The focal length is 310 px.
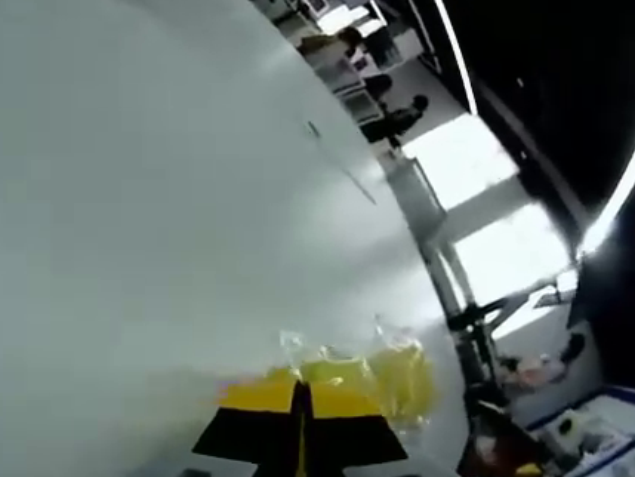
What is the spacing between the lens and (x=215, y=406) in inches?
4.78

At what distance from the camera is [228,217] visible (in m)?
0.199

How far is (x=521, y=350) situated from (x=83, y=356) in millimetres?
4608

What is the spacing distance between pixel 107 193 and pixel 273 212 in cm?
14.9

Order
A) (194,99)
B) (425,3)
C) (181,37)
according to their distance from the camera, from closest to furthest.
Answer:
(194,99), (181,37), (425,3)

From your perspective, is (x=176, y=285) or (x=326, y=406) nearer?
(x=326, y=406)

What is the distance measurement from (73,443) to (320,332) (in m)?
0.191

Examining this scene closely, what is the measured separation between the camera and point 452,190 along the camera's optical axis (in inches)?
186.77

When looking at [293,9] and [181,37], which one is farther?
[293,9]

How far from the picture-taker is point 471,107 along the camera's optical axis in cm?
470.8

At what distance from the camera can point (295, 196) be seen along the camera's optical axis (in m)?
0.313

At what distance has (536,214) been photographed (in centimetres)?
395.5

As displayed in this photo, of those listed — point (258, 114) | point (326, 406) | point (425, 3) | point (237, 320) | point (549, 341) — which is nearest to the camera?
point (326, 406)

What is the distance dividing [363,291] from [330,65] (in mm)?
2345

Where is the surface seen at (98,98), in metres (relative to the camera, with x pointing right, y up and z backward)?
(-0.120, 0.077, -0.129)

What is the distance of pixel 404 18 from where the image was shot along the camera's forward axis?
16.132 ft

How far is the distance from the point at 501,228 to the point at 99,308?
16.488 ft

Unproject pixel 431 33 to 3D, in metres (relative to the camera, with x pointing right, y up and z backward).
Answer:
(2.090, 3.636, -4.461)

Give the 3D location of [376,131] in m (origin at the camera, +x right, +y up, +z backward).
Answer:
(0.662, 1.177, -3.280)

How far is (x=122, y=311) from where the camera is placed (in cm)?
10.4

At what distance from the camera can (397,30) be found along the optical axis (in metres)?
4.918

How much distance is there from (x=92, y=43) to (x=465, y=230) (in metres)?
4.971

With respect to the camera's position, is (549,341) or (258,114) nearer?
(258,114)
